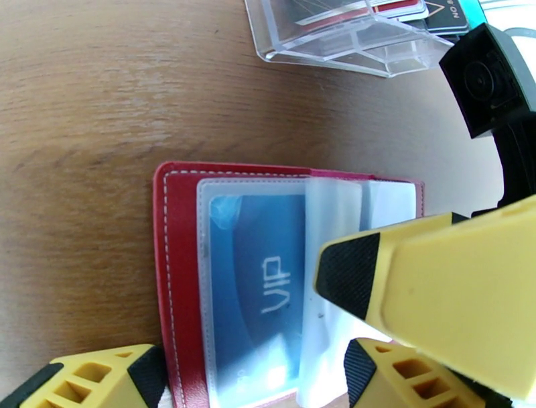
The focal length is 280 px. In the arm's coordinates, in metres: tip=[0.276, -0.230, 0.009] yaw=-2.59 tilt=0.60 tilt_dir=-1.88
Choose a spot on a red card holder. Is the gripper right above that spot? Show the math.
Red card holder: pixel (177, 269)
Where the gripper would land: (262, 349)
Gap right in the image: about -0.027 m
Gap up in the image: about 0.033 m
Image right, in the arm's axes = (cos(yaw), sin(yaw)) = (cos(-2.59), sin(-2.59)) = (-0.852, -0.524)
Image up, in the arm's axes = (-sin(yaw), cos(yaw)) = (0.524, -0.852)
Move = gap right * image right + gap up * image up = -0.027 * (-0.852, -0.524) + 0.033 * (0.524, -0.852) = (0.040, -0.014) m
Target = tip + move = (0.276, -0.230) + (0.040, -0.014) = (0.316, -0.244) m
Length of the move = sqrt(0.040^2 + (-0.014)^2) = 0.042 m
Lined up (within 0.02 m)? 0.042 >= 0.02, so no
